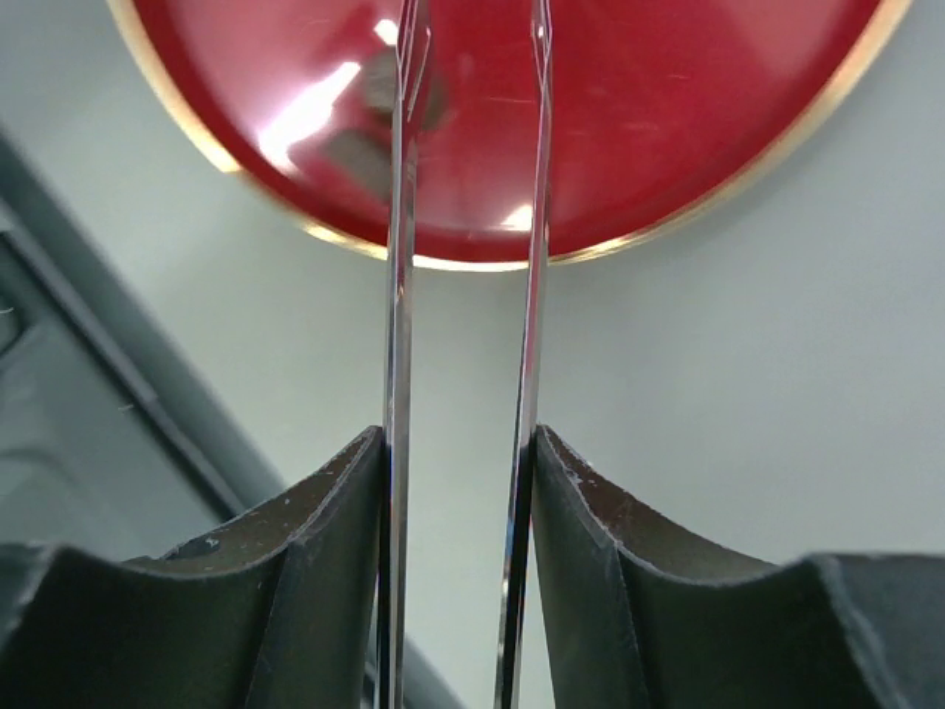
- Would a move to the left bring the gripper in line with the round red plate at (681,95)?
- No
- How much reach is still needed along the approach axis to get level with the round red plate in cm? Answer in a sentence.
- Projected onto the approach axis, the distance from the fingertips to the round red plate comes to 14.0 cm.
